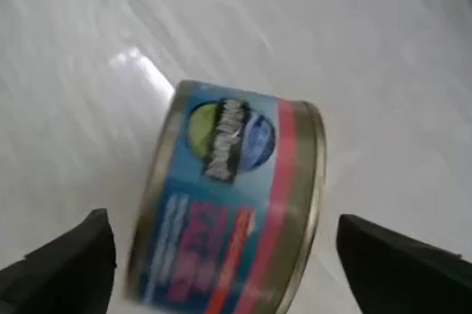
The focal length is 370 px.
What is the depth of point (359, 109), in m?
0.18
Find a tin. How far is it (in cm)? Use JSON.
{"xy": [233, 229], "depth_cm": 8.8}
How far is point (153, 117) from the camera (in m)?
0.17
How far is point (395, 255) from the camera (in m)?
0.08
